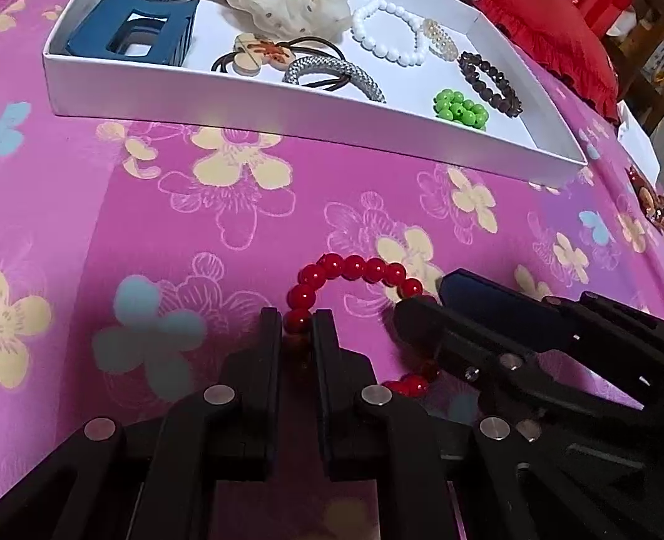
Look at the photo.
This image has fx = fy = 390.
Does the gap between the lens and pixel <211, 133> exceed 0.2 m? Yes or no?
no
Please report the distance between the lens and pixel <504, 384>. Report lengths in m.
0.097 m
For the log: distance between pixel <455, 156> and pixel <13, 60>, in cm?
25.2 cm
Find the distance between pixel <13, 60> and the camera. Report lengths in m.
0.126 m
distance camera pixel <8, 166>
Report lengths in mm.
110 mm
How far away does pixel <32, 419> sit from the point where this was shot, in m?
0.085 m
